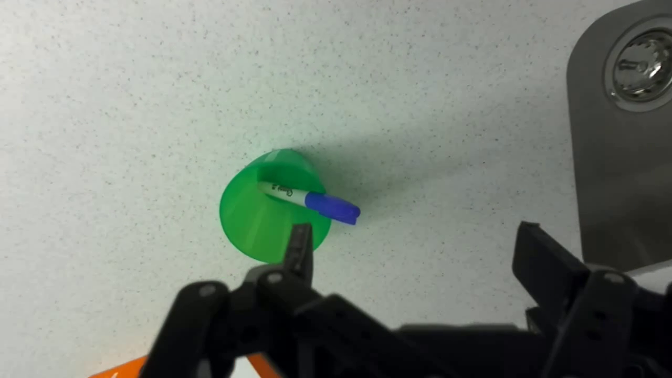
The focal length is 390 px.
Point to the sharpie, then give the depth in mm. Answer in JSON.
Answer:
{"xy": [310, 200], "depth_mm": 263}

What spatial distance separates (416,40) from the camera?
0.31 metres

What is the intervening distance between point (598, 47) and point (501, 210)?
158mm

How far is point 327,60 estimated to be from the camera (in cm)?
31.0

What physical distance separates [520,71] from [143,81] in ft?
1.01

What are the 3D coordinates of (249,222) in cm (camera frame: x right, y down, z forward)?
(-6.7, 2.5, 29.4)

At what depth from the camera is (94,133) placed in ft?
1.06

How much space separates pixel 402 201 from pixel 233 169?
0.519 ft

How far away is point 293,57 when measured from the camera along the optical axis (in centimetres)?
30.8

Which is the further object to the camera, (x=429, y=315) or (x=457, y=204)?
(x=429, y=315)

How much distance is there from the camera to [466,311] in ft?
1.36

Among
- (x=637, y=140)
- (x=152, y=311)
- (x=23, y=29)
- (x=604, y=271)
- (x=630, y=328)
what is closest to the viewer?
(x=630, y=328)

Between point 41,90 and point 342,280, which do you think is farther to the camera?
point 342,280

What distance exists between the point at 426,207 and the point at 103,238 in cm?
30.5

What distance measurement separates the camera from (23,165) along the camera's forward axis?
0.33 m

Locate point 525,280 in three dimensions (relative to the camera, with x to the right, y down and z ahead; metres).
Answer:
(0.074, 0.036, 0.152)

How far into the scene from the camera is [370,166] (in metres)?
0.35

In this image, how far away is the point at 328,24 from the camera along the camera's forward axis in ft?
0.98
